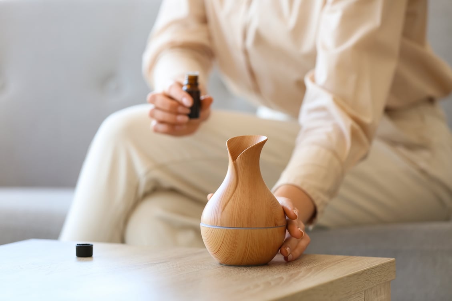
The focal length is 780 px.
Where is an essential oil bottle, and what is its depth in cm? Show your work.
Pixel: (193, 93)
Opposite edges: (190, 72), (196, 118)
Size in the image = sqrt((196 - 190)^2 + (118 - 72)^2) = 46 px
True size: about 6.5 cm
Depth = focal length * true size / size in the image = 780 * 6.5 / 46 = 110.2 cm
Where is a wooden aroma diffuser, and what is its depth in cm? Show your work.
Pixel: (243, 210)
Opposite edges: (242, 264), (245, 136)
Size in the image = sqrt((245 - 242)^2 + (264 - 136)^2) = 128 px
True size: about 13.7 cm
Depth = focal length * true size / size in the image = 780 * 13.7 / 128 = 83.5 cm
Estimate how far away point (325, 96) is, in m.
1.080
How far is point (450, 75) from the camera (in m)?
1.340
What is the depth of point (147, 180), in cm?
116.5
